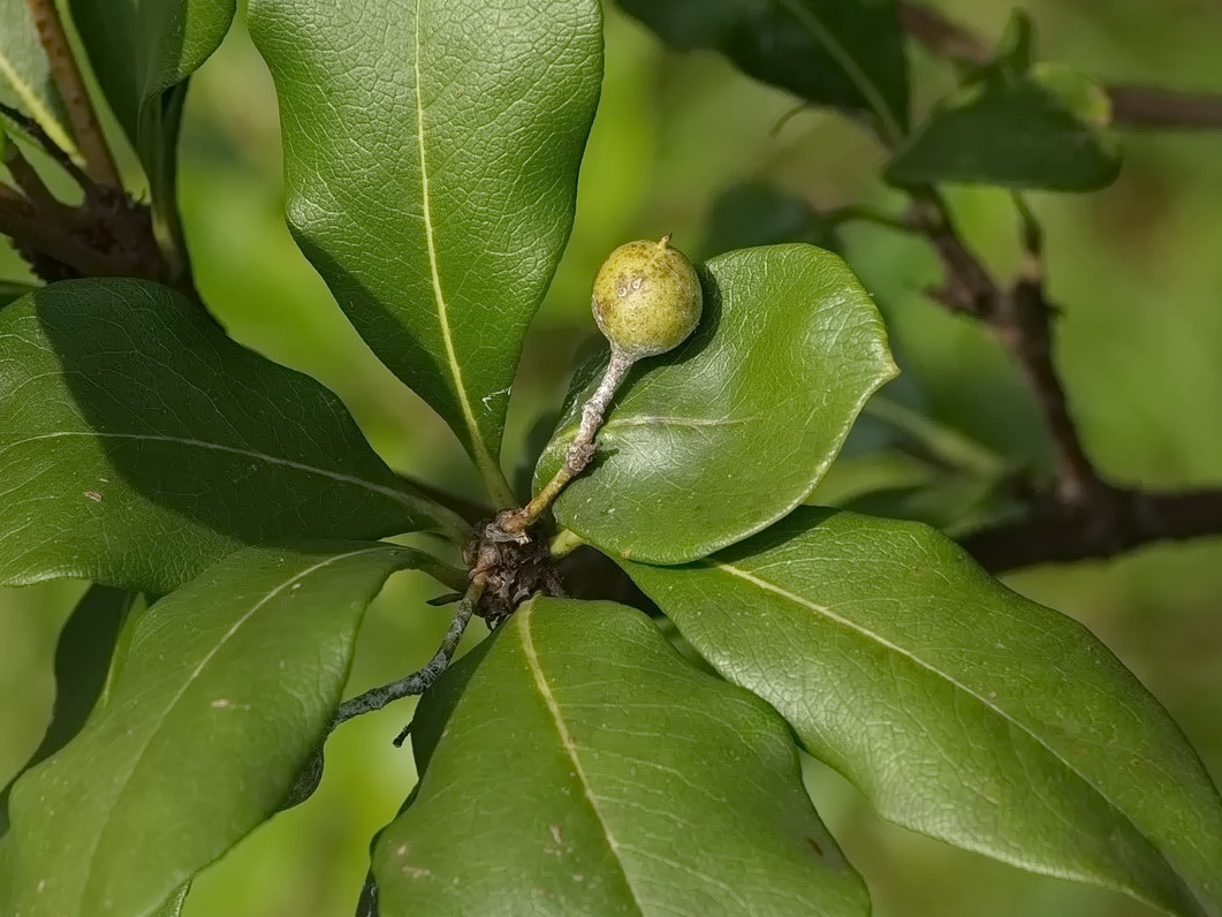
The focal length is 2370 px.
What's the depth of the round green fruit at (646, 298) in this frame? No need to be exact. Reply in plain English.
The distance between the lens and the round green fruit at (646, 298) is 24 centimetres.
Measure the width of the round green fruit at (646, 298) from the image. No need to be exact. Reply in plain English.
From the image, the width of the round green fruit at (646, 298) is estimated at 1 centimetre.
